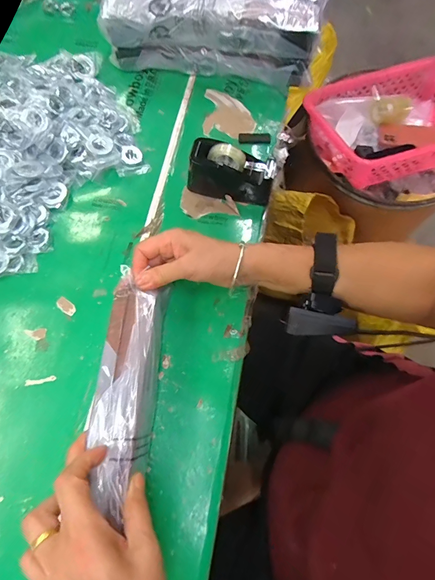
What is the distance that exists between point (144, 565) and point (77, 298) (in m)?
0.284

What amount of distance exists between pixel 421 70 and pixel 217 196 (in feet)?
1.953

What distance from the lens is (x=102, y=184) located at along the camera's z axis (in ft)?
1.529

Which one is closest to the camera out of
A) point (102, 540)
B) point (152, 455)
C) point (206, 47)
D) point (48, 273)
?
point (102, 540)

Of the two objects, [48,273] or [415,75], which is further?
[415,75]

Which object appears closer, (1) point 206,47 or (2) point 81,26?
(1) point 206,47

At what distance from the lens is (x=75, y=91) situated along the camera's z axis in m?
0.500

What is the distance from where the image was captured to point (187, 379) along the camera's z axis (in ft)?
1.319

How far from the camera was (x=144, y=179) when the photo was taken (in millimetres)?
477

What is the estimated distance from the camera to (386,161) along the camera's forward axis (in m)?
0.605

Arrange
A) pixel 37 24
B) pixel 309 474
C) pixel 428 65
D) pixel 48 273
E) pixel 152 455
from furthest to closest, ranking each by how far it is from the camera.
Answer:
pixel 428 65, pixel 37 24, pixel 48 273, pixel 152 455, pixel 309 474

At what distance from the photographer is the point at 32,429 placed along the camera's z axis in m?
0.382

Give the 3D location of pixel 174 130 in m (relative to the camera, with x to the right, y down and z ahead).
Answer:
(-0.065, -0.242, 0.506)

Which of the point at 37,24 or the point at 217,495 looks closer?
the point at 217,495

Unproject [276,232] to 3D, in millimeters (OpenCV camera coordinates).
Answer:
(132, -130, 766)

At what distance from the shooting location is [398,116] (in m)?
0.732

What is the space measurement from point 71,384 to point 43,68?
1.564 ft

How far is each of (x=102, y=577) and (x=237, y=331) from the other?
25.3 centimetres

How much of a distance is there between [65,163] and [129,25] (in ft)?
0.689

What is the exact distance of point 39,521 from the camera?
10.45 inches

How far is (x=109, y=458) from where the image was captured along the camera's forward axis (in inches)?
12.11

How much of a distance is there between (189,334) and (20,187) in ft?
0.969

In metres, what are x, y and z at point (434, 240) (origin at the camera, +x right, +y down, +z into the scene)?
(0.695, -0.160, 1.105)
